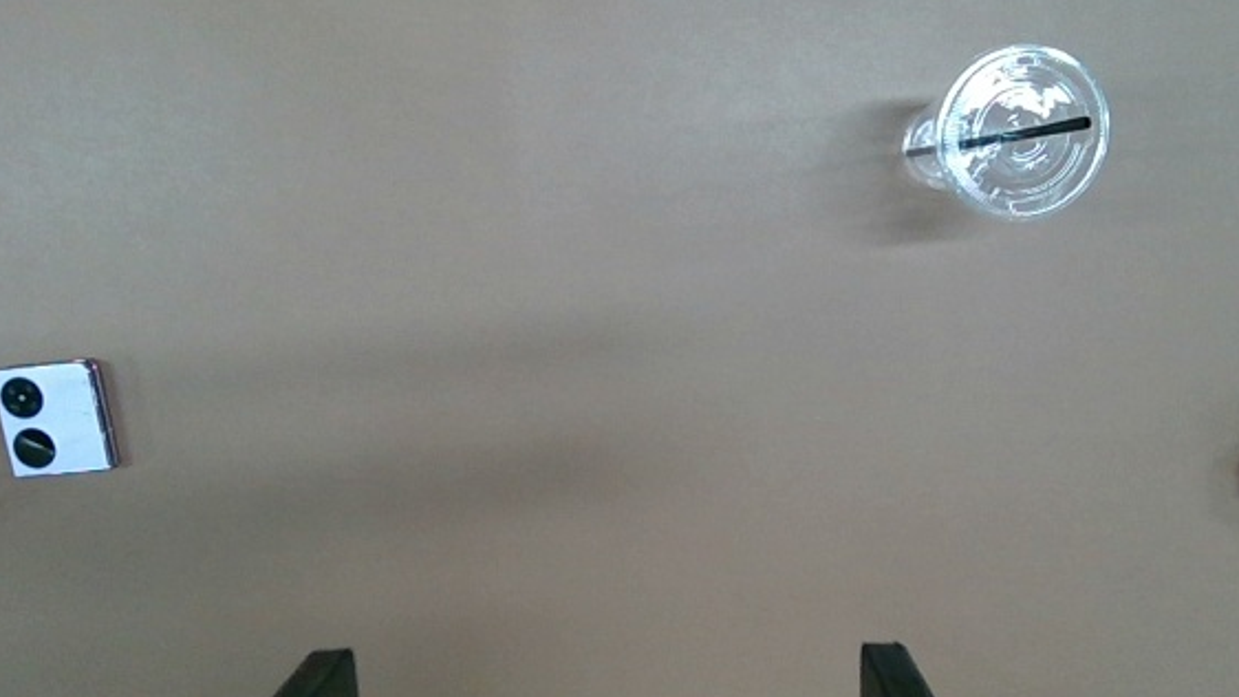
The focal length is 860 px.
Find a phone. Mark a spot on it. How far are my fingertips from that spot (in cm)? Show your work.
Where the fingertips would meet: at (610, 660), depth ≈ 16.4 cm
Phone: at (54, 420), depth ≈ 63.8 cm
Forward = object depth − fingertip depth = 63.8 − 16.4 = 47.4 cm
Right of the fingertips ≈ -45.2 cm
Down from the fingertips ≈ -0.7 cm
Straight-line distance = √(forward² + right² + down²) = √(47.4² + (-45.2)² + (-0.7)²) = 65.5 cm
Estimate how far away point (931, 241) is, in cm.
62.6
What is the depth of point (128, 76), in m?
0.61
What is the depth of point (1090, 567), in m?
0.67
